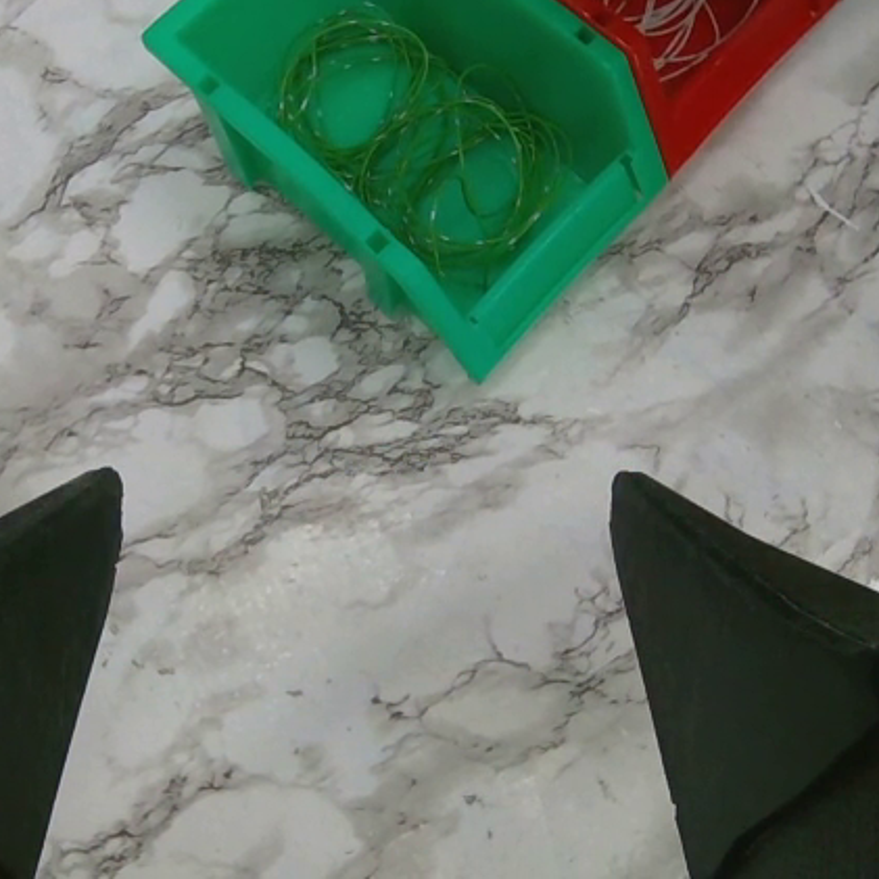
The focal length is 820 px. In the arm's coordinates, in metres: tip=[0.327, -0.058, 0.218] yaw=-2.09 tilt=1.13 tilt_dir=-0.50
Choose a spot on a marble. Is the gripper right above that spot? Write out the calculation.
Marble: pixel (364, 671)
Spot straight below the gripper: (402, 556)
Error right in the image ≈ -0.016 m
Error up in the image ≈ -0.047 m
Image right, in the arm's axes = (cos(yaw), sin(yaw)) = (cos(-2.09), sin(-2.09)) = (-0.496, -0.868)
Image up, in the arm's axes = (-sin(yaw), cos(yaw)) = (0.868, -0.496)
Move = error right * image right + error up * image up = -0.016 * (-0.496, -0.868) + (-0.047) * (0.868, -0.496) = (-0.033, 0.037) m
New position = tip + move = (0.327, -0.058) + (-0.033, 0.037) = (0.294, -0.021) m
Distance to move = sqrt((-0.033)^2 + 0.037^2) = 0.050 m
Lined up (within 0.02 m)? 0.050 >= 0.02, so no
